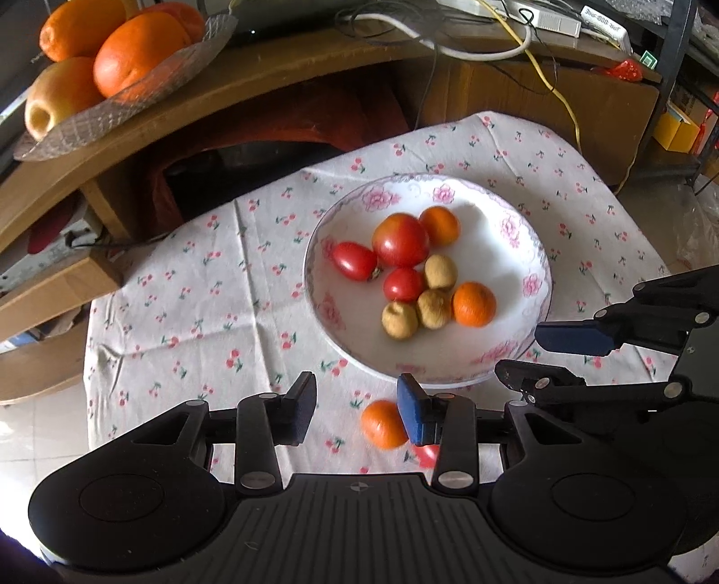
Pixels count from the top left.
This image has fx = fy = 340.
Q1. Which one is more in the foreground, the spot at (472, 468) or the spot at (590, 273)? Reply in plain English.
A1. The spot at (472, 468) is closest.

Q2. The spot at (612, 369) is how far from the camera, in centimeters? Reply in plain English.
A2. Depth: 21.5 cm.

Q3. Camera-to-spot at (480, 189) range, in centimeters? Reply in plain English.
A3. Close to 26.6 cm.

